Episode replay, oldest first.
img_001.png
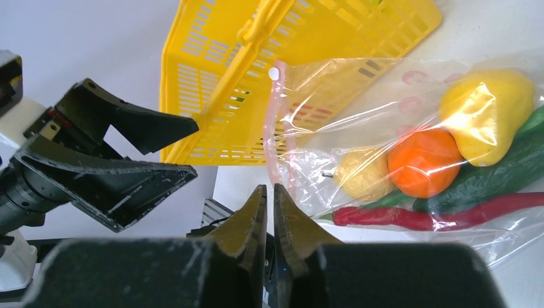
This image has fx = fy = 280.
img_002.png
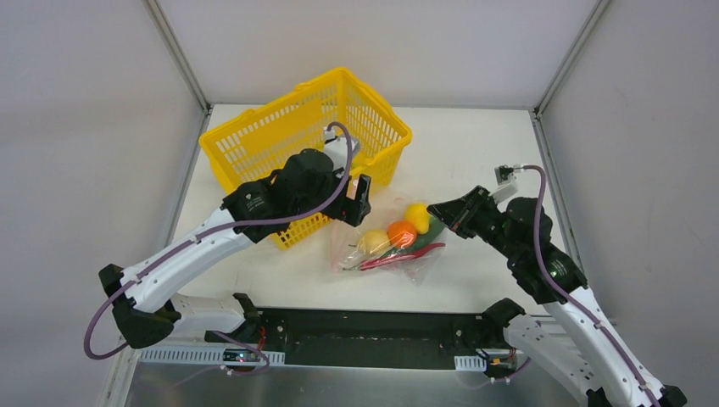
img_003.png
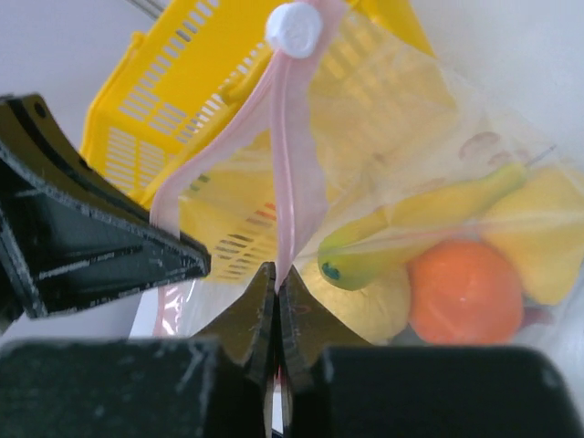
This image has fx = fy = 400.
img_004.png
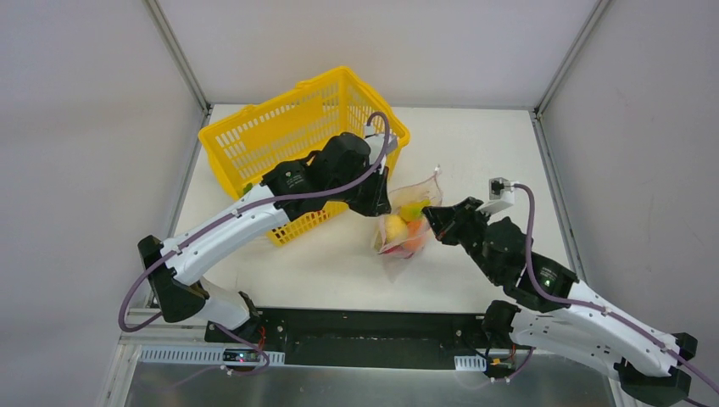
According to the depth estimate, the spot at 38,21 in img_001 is 57.5 centimeters from the camera.
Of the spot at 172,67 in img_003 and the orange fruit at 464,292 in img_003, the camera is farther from the spot at 172,67 in img_003.
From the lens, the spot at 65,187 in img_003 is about 16.3 centimeters away.
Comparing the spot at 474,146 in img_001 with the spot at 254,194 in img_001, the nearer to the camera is the spot at 254,194 in img_001.
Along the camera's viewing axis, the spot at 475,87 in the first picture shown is 24.8 centimeters out.
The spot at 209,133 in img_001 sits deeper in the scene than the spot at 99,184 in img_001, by 18.9 centimeters.
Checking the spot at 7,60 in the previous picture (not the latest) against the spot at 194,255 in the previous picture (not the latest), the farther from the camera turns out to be the spot at 7,60 in the previous picture (not the latest).
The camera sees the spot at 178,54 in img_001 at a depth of 60.5 centimeters.
